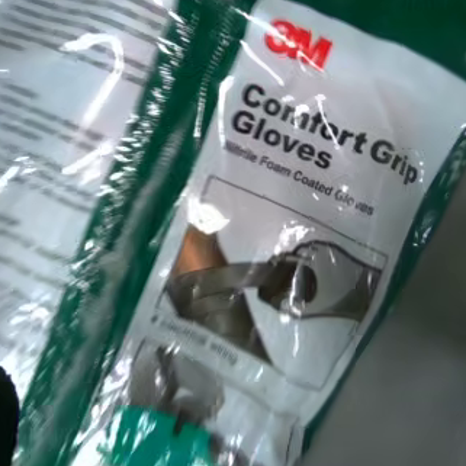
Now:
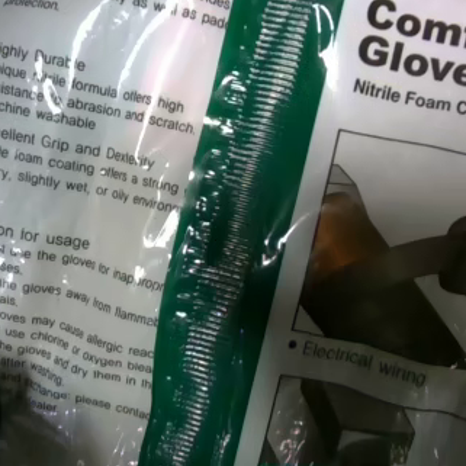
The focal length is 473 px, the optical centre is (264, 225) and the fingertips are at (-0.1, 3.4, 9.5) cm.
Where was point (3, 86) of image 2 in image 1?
out of view
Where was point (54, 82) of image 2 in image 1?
[13, 103]
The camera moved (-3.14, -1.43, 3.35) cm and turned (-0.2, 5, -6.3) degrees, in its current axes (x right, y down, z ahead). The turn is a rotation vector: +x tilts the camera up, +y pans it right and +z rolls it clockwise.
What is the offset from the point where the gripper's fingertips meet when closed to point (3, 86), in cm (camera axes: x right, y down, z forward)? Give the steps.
In image 1: out of view, so can't triangulate
Depth ~ 7.7 cm
Right of the camera = (x - centre x) * depth / focal length = (3 - 264) * 7.7 / 473 = -4.2 cm
Down from the camera = (y - centre y) * depth / focal length = (86 - 225) * 7.7 / 473 = -2.3 cm
From the fingertips = (right, down, depth) - fingertips = (-4.2, -2.3, 7.7) - (-0.1, 3.4, 9.5) = (-4.1, -5.7, -1.8) cm
If I closed now, would that point be between the fingertips? no
